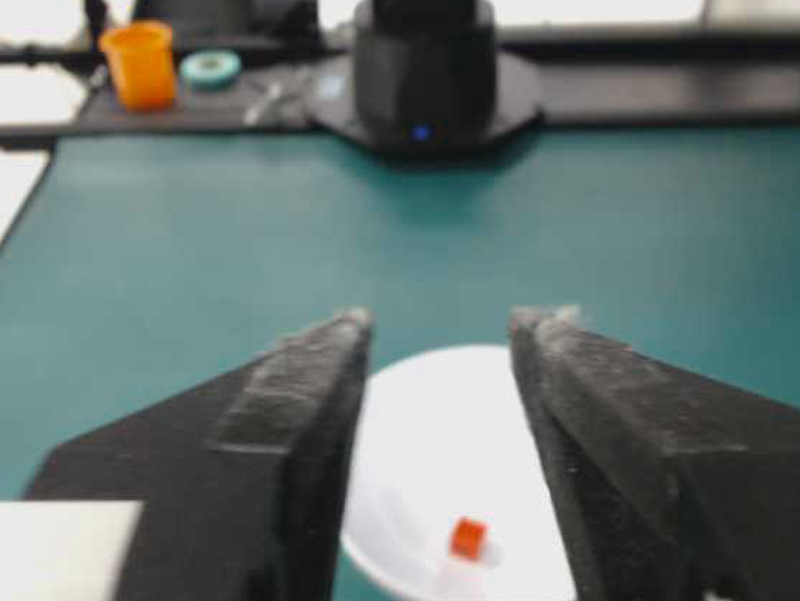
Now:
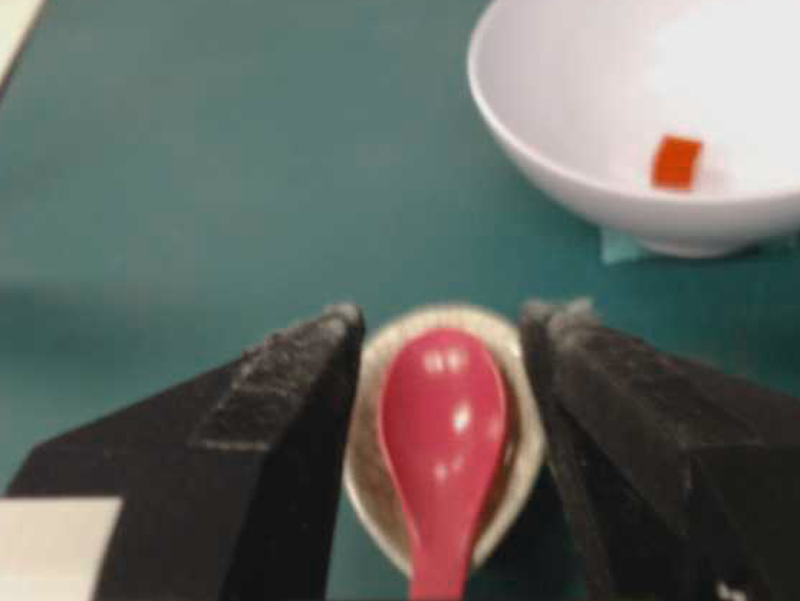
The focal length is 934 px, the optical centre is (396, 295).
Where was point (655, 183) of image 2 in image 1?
[451, 553]
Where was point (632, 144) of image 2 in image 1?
[438, 513]
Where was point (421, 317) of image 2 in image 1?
out of view
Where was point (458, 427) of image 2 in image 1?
out of view
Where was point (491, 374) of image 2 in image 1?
out of view
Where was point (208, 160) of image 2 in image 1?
hidden
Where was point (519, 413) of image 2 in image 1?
out of view
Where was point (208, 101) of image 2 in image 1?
[108, 410]
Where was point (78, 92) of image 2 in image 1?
out of view
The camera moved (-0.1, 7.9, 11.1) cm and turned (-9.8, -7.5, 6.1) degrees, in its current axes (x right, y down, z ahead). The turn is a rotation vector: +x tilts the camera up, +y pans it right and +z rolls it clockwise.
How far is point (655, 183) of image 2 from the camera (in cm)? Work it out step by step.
Same point in image 1: (451, 553)
Lens distortion: small
With the camera's turn undone = (451, 553) rotated by (9.8, 7.5, -6.1) degrees = (590, 377)
Disparity in y = 377 - 183 = 194 px
Pixels from centre = 377 - 295 = 82 px
Depth = (focal length × move down - pixels from centre × move ahead) / disparity = (934 × 7.9 - 82 × 11.1) / 194 = (7378.6 - 910.2) / 194 = 6468.4 / 194 = 33.3 cm
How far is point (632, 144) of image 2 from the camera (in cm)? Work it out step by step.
Same point in image 1: (438, 513)
Lens distortion: small
With the camera's turn undone = (438, 513) rotated by (9.8, 7.5, -6.1) degrees = (574, 340)
Disparity in y = 340 - 144 = 196 px
Pixels from centre = 340 - 295 = 45 px
Depth = (focal length × move down - pixels from centre × move ahead) / disparity = (934 × 7.9 - 45 × 11.1) / 196 = (7378.6 - 499.5) / 196 = 6879.1 / 196 = 35.1 cm
